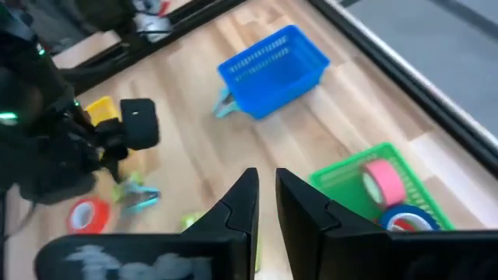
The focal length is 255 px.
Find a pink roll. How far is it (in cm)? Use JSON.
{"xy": [383, 182], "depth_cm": 29.2}
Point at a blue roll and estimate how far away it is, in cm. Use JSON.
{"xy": [406, 218], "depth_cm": 28.2}
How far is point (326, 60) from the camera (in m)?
0.386
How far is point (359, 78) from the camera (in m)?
0.429
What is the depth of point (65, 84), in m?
0.237
